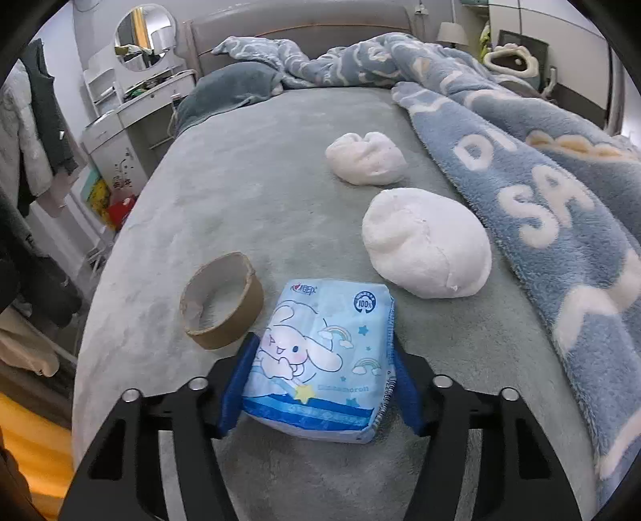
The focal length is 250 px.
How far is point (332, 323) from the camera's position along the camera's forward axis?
10.5 cm

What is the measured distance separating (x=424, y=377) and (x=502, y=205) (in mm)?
129

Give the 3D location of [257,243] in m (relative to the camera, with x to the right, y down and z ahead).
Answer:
(-0.045, -0.019, 0.171)

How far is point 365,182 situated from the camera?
0.18 meters

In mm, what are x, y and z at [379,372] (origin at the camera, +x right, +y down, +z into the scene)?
(23, 40, 90)

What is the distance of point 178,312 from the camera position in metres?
0.14

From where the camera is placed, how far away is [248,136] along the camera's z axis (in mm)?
350

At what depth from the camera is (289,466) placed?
0.08 meters

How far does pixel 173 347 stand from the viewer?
12.4 cm

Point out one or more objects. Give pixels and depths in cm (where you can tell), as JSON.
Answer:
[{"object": "blue blanket", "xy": [540, 200]}, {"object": "cardboard tape ring", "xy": [222, 301]}, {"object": "grey bed cover", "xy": [256, 192], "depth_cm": 21.9}, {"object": "blue tissue pack", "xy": [320, 353], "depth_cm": 9.5}]

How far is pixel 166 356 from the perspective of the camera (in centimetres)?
12.0

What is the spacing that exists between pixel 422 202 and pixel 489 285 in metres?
0.07

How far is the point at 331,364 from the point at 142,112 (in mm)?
1553

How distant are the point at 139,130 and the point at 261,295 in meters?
1.71

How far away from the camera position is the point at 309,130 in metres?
0.32

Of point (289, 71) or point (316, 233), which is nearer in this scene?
point (316, 233)

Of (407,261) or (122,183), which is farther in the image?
(122,183)

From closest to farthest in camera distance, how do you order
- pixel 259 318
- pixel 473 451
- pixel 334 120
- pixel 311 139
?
1. pixel 473 451
2. pixel 259 318
3. pixel 311 139
4. pixel 334 120
